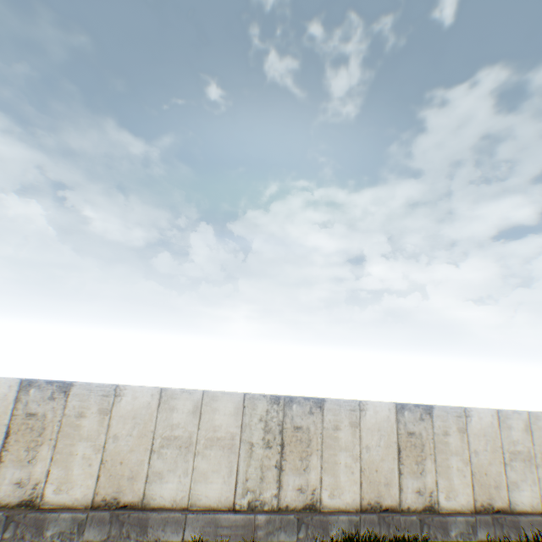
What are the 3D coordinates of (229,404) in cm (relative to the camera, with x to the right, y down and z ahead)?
(-124, 396, 804)

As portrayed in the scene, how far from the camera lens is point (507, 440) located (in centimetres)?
900

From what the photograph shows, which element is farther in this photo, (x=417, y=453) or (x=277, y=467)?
(x=417, y=453)

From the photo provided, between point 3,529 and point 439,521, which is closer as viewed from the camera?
point 3,529

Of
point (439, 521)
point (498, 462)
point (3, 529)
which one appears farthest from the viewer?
point (498, 462)

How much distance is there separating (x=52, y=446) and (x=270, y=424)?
19.1 ft

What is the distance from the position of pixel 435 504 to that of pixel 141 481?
8.61m

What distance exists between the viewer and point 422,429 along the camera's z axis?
868cm

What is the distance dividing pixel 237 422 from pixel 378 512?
4864 millimetres

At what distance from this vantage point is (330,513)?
7695 millimetres

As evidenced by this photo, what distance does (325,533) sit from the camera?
24.8ft

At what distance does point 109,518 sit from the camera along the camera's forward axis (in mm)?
6938

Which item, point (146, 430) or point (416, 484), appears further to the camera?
point (416, 484)

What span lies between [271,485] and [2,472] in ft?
22.7

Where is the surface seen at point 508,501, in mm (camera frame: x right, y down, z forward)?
(7471, 7258, 8523)

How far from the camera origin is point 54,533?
671 cm

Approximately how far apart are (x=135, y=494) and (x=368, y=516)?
257 inches

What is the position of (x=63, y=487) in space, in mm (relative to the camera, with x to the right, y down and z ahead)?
(-5339, 5580, 6988)

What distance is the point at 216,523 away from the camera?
23.8ft

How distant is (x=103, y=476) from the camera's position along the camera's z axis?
23.5 feet

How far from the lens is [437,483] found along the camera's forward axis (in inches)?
328

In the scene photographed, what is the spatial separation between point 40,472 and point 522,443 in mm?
14527

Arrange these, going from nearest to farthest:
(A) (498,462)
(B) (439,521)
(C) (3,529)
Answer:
(C) (3,529), (B) (439,521), (A) (498,462)
